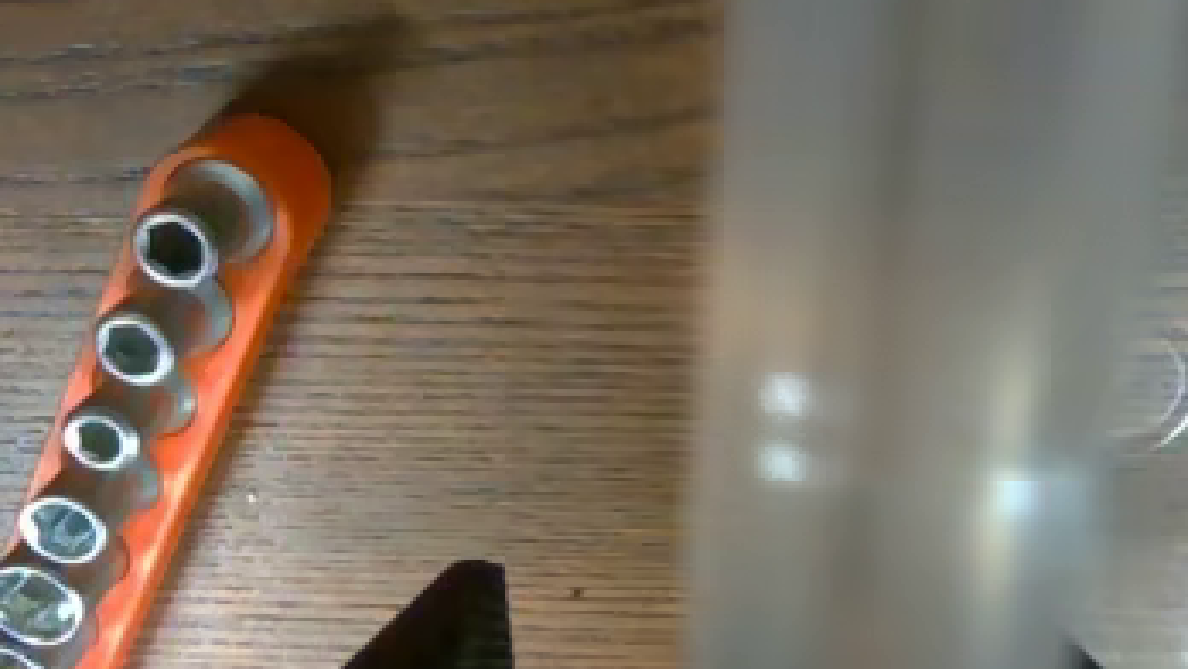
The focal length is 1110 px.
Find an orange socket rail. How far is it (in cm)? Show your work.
Location: (66, 599)
Edge pixels: (40, 459), (184, 521)
Apparent size = √((184 − 40)² + (521 − 459)²) = 157 px
Real size ≈ 1.7 cm
Depth = focal length × real size / apparent size = 1110 × 1.7 / 157 = 12.0 cm
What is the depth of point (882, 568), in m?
0.141
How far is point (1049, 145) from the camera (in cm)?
12.0
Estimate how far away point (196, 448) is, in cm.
12.6
